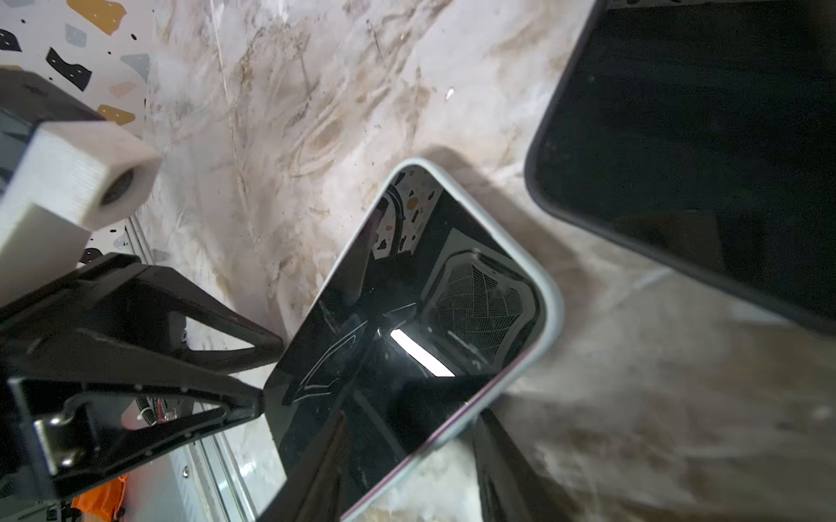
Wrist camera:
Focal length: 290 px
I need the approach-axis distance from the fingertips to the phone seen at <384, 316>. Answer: Approx. 2.8 centimeters.
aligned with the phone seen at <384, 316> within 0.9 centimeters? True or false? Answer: false
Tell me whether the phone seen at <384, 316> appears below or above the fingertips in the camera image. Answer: Above.
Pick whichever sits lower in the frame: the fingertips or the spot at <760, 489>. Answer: The spot at <760, 489>.
